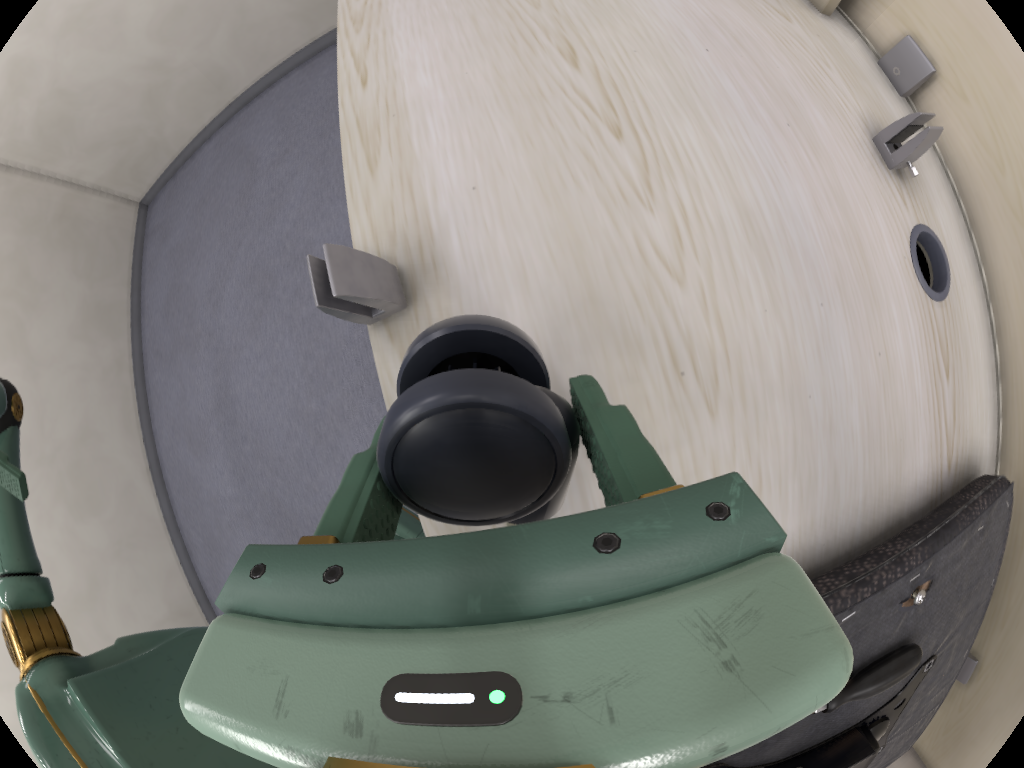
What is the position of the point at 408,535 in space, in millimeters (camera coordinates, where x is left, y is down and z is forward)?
(243, 356, 790)

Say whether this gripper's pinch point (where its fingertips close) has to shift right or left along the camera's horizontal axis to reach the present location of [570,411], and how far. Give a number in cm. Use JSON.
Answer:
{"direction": "right", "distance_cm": 3.0}

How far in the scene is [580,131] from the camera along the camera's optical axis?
0.210 metres

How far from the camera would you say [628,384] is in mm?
213

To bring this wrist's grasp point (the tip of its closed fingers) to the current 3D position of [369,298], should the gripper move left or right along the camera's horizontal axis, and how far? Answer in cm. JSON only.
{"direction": "left", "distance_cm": 7.1}

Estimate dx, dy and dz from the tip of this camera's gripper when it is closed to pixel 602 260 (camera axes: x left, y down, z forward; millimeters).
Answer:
(-65, -89, 61)

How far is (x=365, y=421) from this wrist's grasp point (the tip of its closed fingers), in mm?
1034

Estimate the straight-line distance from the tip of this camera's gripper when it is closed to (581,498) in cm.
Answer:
10.5

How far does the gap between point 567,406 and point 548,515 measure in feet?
0.146

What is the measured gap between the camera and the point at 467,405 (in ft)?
0.304

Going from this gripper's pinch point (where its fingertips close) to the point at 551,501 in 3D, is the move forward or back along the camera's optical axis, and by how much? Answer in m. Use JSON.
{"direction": "back", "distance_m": 0.020}

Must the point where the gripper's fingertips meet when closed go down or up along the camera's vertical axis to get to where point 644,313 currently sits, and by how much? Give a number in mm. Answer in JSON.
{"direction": "up", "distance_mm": 55}

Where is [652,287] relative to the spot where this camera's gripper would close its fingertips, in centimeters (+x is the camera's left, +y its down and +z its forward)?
(-9.5, -7.2, 5.6)

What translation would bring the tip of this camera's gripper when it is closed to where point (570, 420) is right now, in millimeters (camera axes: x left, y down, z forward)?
(-29, 0, -28)

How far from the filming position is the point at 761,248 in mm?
192

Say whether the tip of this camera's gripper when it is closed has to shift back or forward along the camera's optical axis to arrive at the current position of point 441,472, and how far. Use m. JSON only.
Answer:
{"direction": "back", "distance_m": 0.049}

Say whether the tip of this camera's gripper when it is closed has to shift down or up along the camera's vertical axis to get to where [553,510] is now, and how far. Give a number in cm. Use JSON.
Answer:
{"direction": "down", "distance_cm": 3.7}

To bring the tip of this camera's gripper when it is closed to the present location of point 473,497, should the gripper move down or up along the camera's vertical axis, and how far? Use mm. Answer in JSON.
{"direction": "down", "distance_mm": 23}
